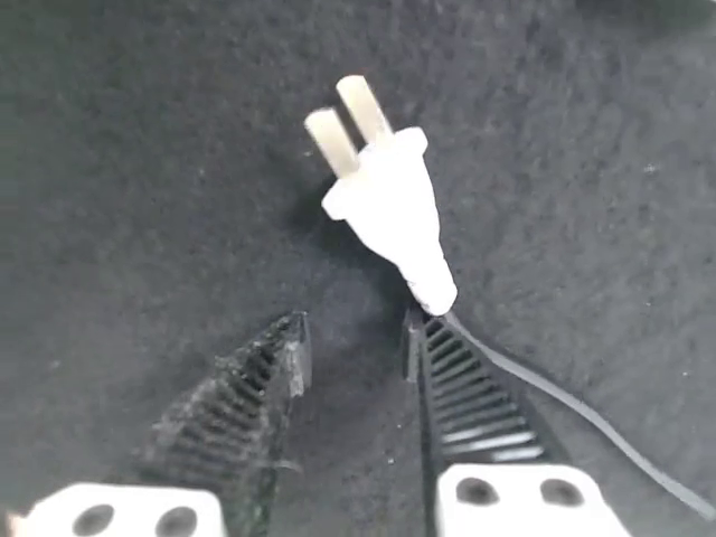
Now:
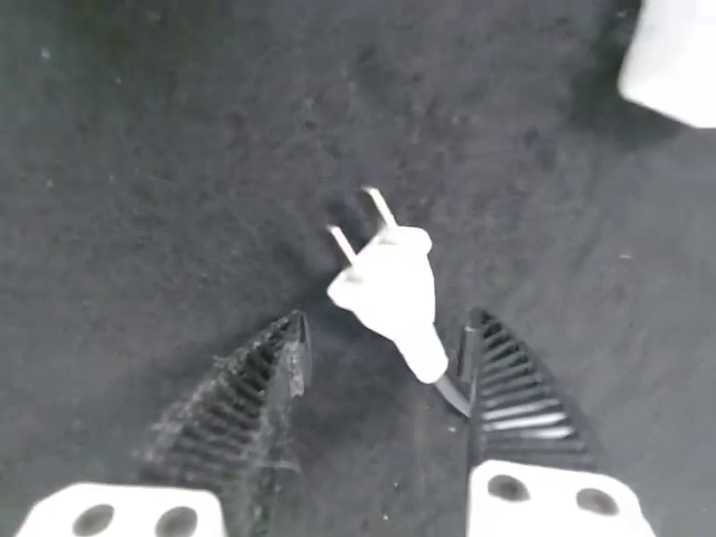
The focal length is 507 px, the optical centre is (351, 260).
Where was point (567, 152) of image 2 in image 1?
[576, 45]
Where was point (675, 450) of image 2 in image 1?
[709, 389]
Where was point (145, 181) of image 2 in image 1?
[96, 92]
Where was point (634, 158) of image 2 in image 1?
[655, 51]
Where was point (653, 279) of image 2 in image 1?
[681, 194]
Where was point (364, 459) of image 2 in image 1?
[360, 398]
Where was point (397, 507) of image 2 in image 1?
[400, 449]
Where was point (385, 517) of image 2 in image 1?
[387, 460]
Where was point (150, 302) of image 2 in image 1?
[115, 229]
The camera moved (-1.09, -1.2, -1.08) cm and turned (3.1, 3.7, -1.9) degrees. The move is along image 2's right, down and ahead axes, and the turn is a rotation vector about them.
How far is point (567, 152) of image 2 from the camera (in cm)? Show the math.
Match in image 1: (576, 45)
Lens distortion: small
With the camera's turn undone = (576, 45) rotated by (-3.1, -3.7, 1.9) degrees = (540, 88)
Parallax in y = 88 - 152 = -64 px
Pixels from centre = 88 - 260 = -172 px
Depth = (focal length × move down - pixels from centre × move ahead) / parallax = (507 × (-1.2) - (-172) × (-1.08)) / (-64) = (-608.4 - 185.76) / (-64) = -794.16 / (-64) = 12.4 cm
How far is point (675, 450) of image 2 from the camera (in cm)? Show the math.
Match in image 1: (709, 389)
Lens distortion: small
With the camera's turn undone = (709, 389) rotated by (-3.1, -3.7, 1.9) degrees = (662, 424)
Parallax in y = 424 - 450 = -26 px
Pixels from centre = 424 - 260 = 164 px
Depth = (focal length × move down - pixels from centre × move ahead) / parallax = (507 × (-1.2) - 164 × (-1.08)) / (-26) = (-608.4 - (-177.12)) / (-26) = -431.28 / (-26) = 16.6 cm
